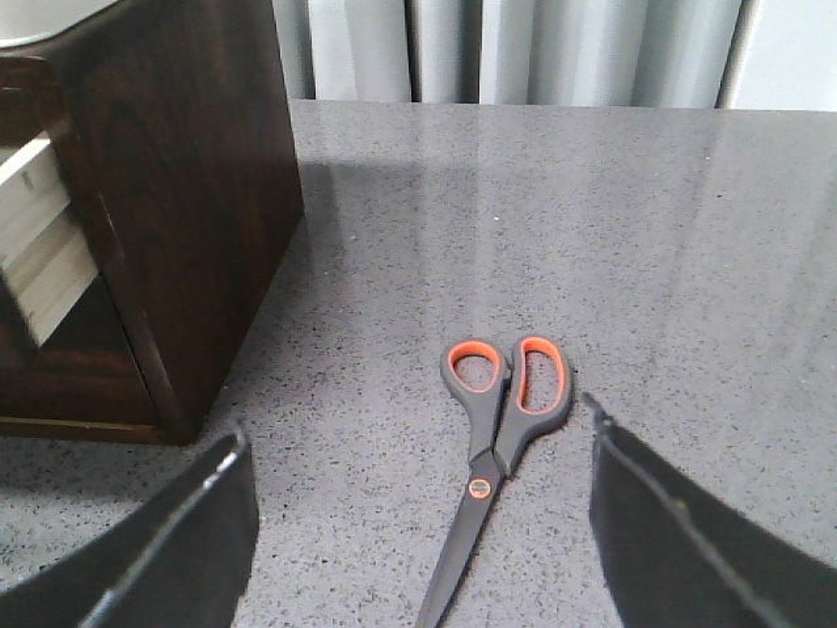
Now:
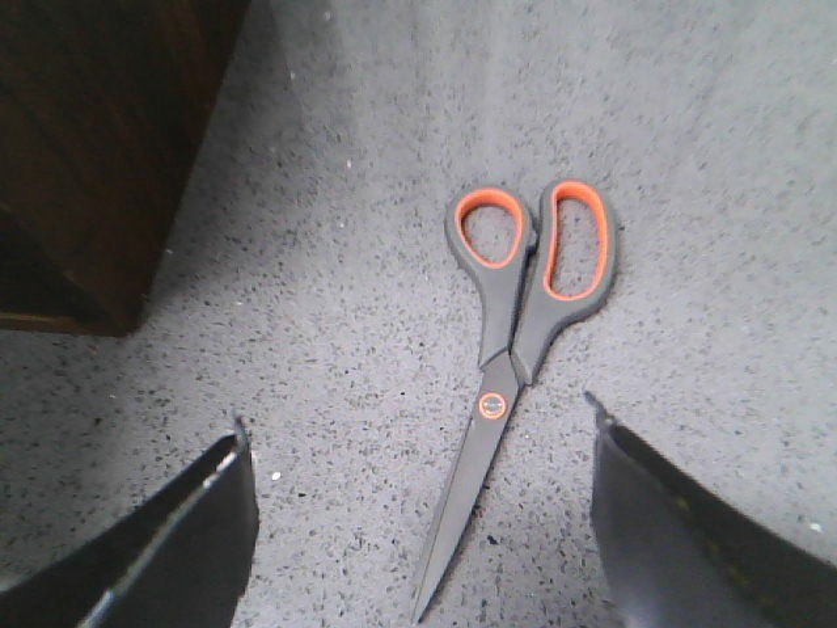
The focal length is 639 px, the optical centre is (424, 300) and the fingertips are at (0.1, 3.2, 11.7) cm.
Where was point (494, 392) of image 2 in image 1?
[480, 478]
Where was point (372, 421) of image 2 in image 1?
[383, 506]
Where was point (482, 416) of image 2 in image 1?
[472, 496]
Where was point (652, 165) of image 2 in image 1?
[596, 330]
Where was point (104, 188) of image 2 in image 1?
[196, 325]
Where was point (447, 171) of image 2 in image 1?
[441, 333]
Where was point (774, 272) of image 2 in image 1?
[694, 400]
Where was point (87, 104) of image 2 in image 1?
[195, 265]
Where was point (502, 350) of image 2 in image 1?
[486, 449]
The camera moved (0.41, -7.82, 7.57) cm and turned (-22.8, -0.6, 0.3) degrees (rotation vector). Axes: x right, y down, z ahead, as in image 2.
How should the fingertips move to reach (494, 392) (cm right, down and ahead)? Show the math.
In image 1: (480, 478)
Lens distortion: small
Without the rotation = (480, 478) rotated by (22.8, 0.6, -0.3) degrees = (485, 219)
Shift in y = 219 - 392 = -173 px
Pixels from centre = 219 - 300 = -81 px
Depth = (focal length * move down - pixels from centre * move ahead) / shift = (639 * (-7.82) - (-81) * 7.57) / (-173) = (-4996.98 - (-613.17)) / (-173) = -4383.81 / (-173) = 25.3 cm
Right of the camera = (x - centre x) * depth / focal length = (494 - 424) * 25.3 / 639 = 2.8 cm
Down from the camera = (y - centre y) * depth / focal length = (392 - 300) * 25.3 / 639 = 3.6 cm
From the fingertips = (right, down, depth) - fingertips = (2.8, 3.6, 25.3) - (0.1, 3.2, 11.7) = (2.7, 0.4, 13.6) cm
Between the fingers? no
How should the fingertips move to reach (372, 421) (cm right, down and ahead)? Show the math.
In image 1: (383, 506)
Lens distortion: small
Without the rotation = (383, 506) rotated by (22.8, 0.6, -0.3) degrees = (392, 245)
Shift in y = 245 - 421 = -176 px
Pixels from centre = 245 - 300 = -55 px
Depth = (focal length * move down - pixels from centre * move ahead) / shift = (639 * (-7.82) - (-55) * 7.57) / (-176) = (-4996.98 - (-416.35)) / (-176) = -4580.63 / (-176) = 26.0 cm
Right of the camera = (x - centre x) * depth / focal length = (372 - 424) * 26.0 / 639 = -2.1 cm
Down from the camera = (y - centre y) * depth / focal length = (421 - 300) * 26.0 / 639 = 4.9 cm
From the fingertips = (right, down, depth) - fingertips = (-2.1, 4.9, 26.0) - (0.1, 3.2, 11.7) = (-2.2, 1.7, 14.3) cm
Between the fingers? no
